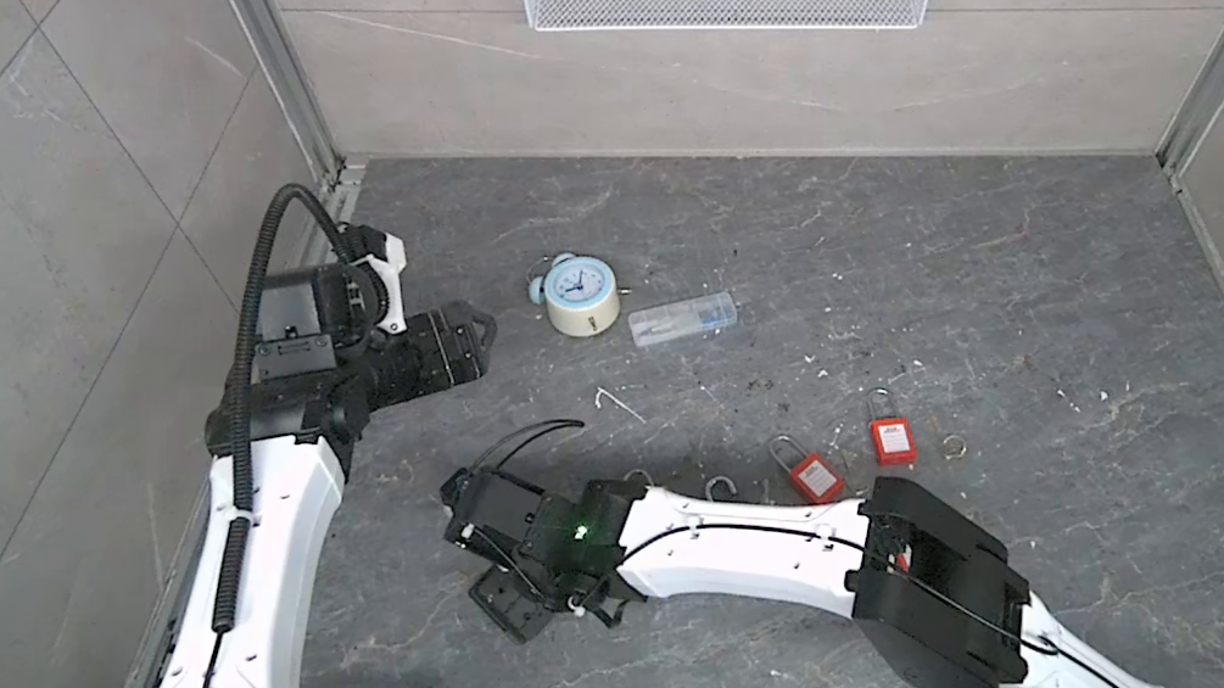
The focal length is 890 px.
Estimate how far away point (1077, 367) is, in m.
1.027
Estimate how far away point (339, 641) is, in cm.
83.3
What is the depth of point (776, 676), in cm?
81.3
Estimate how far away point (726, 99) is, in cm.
119.9
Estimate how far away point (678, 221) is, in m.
1.168
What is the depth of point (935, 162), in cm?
123.6
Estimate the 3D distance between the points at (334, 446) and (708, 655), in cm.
44.6
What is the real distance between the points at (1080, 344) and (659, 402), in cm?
50.1
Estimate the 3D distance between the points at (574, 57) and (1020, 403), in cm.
69.0
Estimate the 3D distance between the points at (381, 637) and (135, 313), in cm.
39.4
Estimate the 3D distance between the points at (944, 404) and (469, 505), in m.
0.552
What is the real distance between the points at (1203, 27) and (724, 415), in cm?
76.6
